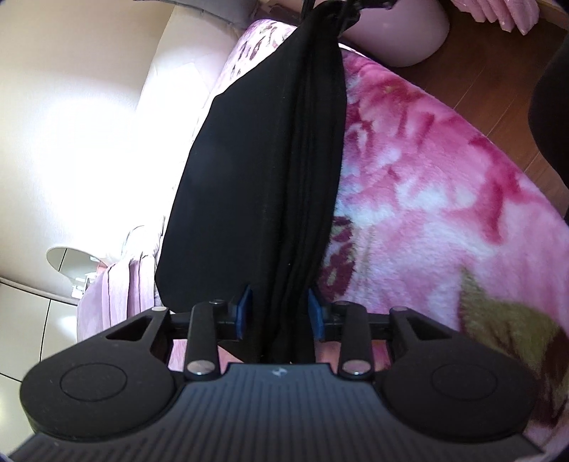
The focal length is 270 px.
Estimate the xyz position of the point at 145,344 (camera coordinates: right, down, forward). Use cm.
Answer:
(-4.2, 3.3, 6.8)

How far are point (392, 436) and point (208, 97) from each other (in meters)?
0.819

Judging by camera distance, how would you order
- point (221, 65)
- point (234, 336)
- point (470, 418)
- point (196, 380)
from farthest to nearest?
point (221, 65) → point (234, 336) → point (196, 380) → point (470, 418)

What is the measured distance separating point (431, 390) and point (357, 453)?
0.026m

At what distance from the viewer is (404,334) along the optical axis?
0.240 feet

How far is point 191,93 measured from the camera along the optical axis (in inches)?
26.73

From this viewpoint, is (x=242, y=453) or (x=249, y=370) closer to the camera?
(x=242, y=453)

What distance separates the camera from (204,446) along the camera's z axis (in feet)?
0.122

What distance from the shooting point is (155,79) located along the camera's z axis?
0.646m

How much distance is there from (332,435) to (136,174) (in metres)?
0.995

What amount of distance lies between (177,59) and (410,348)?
852 mm

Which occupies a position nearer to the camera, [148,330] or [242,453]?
[242,453]

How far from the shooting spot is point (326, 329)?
10.0 centimetres

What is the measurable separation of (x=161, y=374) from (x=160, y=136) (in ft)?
2.858

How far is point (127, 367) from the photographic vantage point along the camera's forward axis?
0.181ft

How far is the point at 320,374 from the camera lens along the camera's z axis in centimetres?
6.1

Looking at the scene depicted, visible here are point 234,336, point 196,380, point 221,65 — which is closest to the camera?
point 196,380

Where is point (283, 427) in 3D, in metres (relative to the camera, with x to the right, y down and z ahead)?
(0.000, 0.040, 0.044)

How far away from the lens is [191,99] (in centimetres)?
68.8

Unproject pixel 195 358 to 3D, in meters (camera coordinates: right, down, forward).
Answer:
(-0.025, 0.035, 0.067)

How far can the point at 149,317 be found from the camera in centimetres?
8.8

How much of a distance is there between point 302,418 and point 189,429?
0.024 m

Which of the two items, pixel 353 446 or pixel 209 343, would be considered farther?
pixel 209 343
